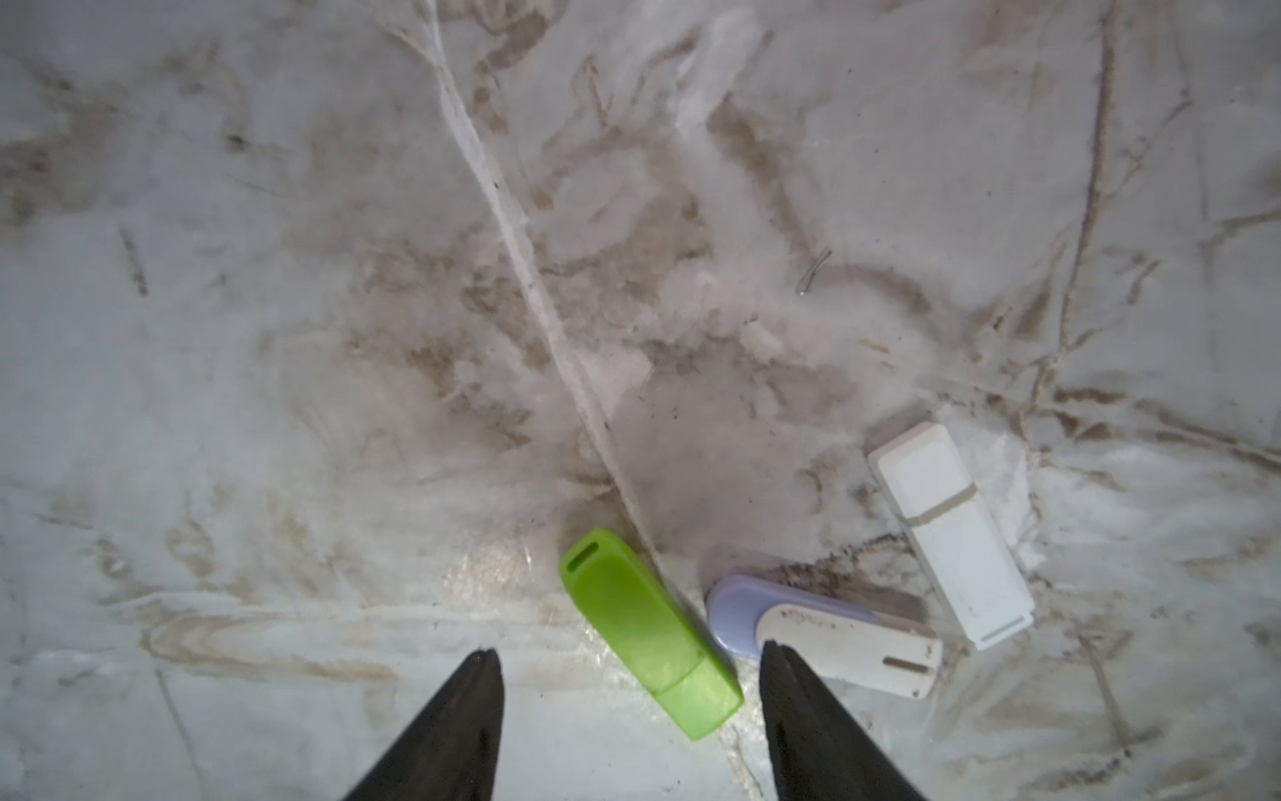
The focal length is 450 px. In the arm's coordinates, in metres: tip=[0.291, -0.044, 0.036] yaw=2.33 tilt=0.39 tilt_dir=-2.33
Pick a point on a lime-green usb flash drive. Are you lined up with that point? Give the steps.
Lime-green usb flash drive: at (620, 596)
Spot straight below the gripper: (635, 623)
Offset right in the picture: about -0.004 m
Offset up in the picture: about 0.007 m
Picture right, in the arm's axes = (cos(yaw), sin(yaw)) = (cos(2.33), sin(2.33)) = (-0.688, 0.725)
Picture up, in the arm's axes = (-sin(yaw), cos(yaw)) = (-0.725, -0.688)
Move = offset right * picture right + offset up * picture up = -0.004 * (-0.688, 0.725) + 0.007 * (-0.725, -0.688) = (-0.002, -0.008) m
Goal = tip + move = (0.291, -0.044) + (-0.002, -0.008) = (0.289, -0.052) m
Distance to move = sqrt((-0.002)^2 + (-0.008)^2) = 0.008 m
Lined up (within 0.02 m)? 0.008 < 0.02, so yes
